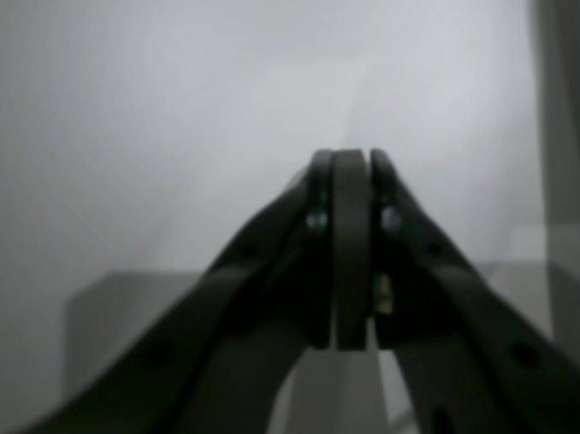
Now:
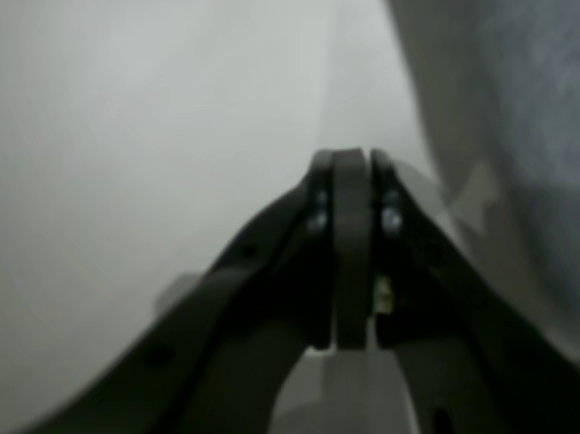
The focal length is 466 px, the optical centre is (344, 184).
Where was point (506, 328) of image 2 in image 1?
on the gripper
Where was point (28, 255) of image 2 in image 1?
hidden
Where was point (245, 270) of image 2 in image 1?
on the gripper
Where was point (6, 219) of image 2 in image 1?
hidden
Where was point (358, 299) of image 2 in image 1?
on the gripper
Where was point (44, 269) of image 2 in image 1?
hidden
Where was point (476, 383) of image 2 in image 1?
on the gripper
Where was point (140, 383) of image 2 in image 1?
on the gripper
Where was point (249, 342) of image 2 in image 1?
on the gripper
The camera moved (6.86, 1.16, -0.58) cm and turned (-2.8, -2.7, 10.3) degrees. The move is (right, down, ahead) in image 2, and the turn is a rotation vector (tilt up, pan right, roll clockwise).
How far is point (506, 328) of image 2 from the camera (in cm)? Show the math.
In image 1: it moves with the camera, so can't triangulate
Depth: about 6.6 cm
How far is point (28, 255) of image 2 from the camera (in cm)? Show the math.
In image 1: hidden, so can't triangulate
Depth: about 12.3 cm
